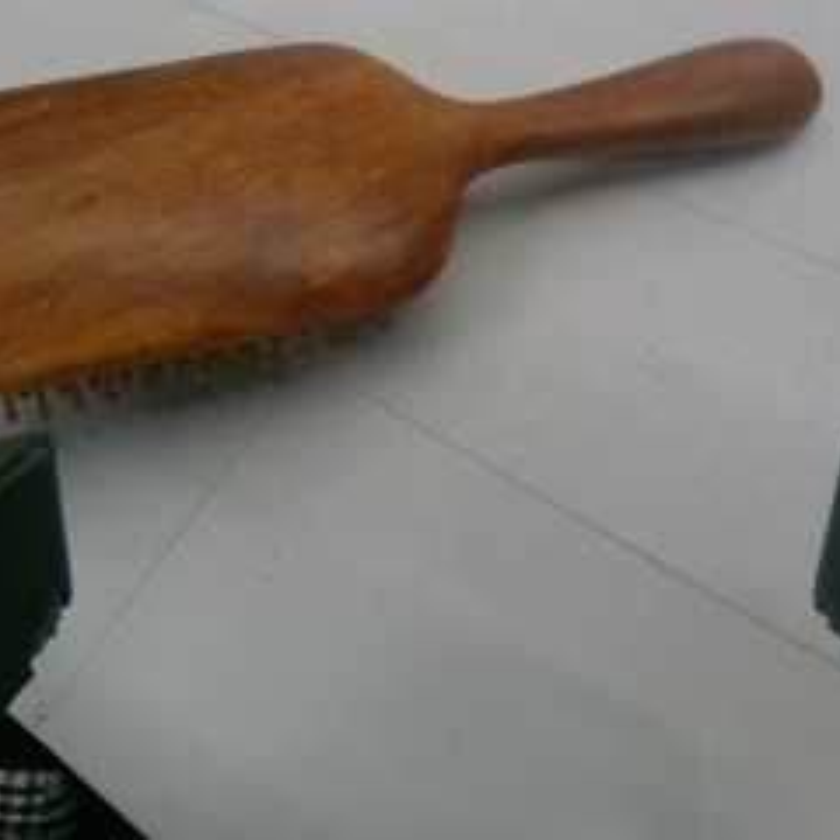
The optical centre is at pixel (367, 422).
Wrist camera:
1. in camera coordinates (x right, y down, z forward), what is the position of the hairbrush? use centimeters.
(-4.4, -4.3, 16.4)
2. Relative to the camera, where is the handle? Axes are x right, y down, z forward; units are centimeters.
(9.4, -8.5, 19.6)
